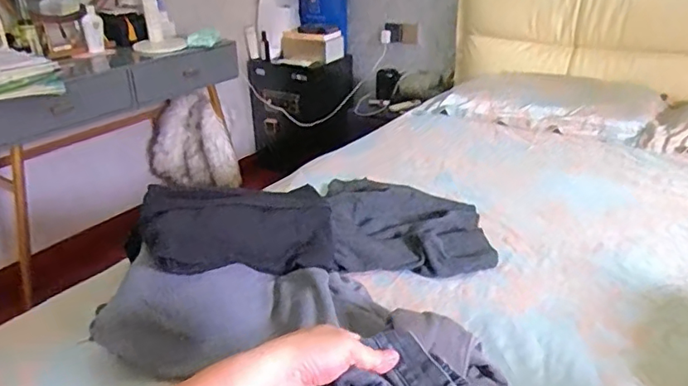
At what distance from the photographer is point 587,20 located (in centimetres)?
216.7

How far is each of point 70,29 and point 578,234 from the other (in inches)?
74.91

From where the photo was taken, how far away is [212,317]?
860 mm

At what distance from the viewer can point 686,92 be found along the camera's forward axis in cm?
204.7

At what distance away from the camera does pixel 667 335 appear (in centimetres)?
86.5

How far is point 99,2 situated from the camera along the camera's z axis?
2166 mm

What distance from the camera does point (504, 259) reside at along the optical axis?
1067mm

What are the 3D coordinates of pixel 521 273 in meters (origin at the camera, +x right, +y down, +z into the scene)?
(0.340, 0.154, 1.028)

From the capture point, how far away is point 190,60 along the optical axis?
2096 millimetres

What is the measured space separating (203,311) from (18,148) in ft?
4.552

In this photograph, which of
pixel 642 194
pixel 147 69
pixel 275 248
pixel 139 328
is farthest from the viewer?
pixel 147 69

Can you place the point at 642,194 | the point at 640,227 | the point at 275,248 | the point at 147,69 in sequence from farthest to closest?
the point at 147,69 > the point at 642,194 > the point at 640,227 > the point at 275,248

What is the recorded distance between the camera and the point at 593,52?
6.959ft

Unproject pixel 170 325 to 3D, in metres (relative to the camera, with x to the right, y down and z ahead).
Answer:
(-0.269, 0.206, 0.835)

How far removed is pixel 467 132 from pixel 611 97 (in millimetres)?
574

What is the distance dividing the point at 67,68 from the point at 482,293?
176.4cm

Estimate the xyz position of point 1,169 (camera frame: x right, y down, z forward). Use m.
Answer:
(-1.245, -0.086, 1.956)

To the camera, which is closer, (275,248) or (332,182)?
(275,248)

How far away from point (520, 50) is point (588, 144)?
0.704 meters

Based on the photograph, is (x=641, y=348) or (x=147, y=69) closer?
(x=641, y=348)

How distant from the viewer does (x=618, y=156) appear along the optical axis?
1593 mm

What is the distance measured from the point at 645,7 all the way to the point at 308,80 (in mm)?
1577

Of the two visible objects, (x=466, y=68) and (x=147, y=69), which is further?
(x=466, y=68)
